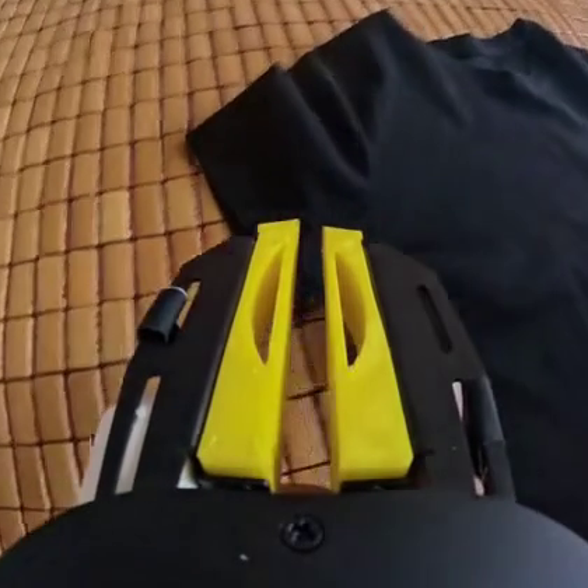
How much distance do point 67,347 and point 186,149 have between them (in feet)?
0.600

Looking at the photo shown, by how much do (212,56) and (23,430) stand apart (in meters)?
0.366

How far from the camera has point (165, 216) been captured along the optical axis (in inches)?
11.53

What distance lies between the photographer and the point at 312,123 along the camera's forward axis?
11.36 inches

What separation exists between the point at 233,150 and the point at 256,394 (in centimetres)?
26.7

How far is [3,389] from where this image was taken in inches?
9.66

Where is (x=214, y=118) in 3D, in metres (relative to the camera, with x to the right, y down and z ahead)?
(-0.070, -0.147, 0.310)

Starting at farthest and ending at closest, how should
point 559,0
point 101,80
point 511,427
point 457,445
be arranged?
point 559,0 > point 101,80 > point 511,427 > point 457,445

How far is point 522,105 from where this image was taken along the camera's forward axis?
0.348m

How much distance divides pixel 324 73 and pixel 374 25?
9.5cm

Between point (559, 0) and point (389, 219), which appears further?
point (559, 0)

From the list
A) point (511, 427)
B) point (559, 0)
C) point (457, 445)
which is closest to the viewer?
point (457, 445)

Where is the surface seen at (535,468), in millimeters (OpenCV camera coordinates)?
(172, 136, 246)

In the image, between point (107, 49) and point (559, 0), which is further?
point (559, 0)

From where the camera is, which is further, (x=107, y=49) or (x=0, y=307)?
(x=107, y=49)

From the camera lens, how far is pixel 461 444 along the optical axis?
0.066m

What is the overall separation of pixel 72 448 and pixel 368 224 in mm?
264

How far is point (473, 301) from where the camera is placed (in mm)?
280

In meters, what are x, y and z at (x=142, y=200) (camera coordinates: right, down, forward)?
(-0.122, -0.070, 0.295)

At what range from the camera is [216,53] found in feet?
1.124

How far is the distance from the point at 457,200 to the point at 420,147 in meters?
0.057

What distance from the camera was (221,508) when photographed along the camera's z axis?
0.055 meters

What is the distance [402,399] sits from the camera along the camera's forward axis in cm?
7.4
